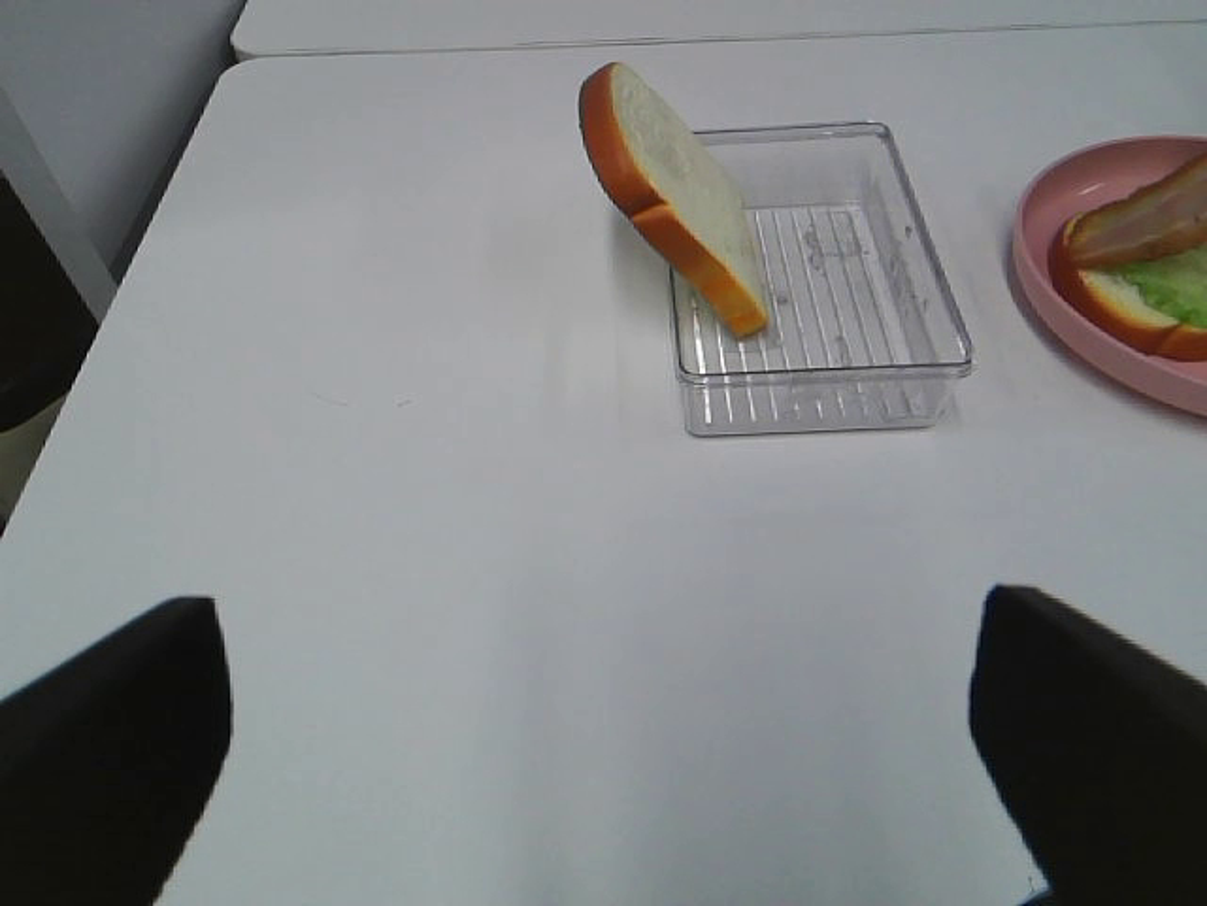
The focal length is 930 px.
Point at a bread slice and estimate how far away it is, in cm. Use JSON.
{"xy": [661, 174], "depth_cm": 44.0}
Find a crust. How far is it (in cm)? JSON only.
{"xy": [610, 155], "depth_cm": 42.2}
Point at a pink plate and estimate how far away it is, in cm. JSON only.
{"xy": [1100, 174], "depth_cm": 54.9}
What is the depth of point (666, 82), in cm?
66.5
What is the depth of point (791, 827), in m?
0.335
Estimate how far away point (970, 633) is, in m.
0.383
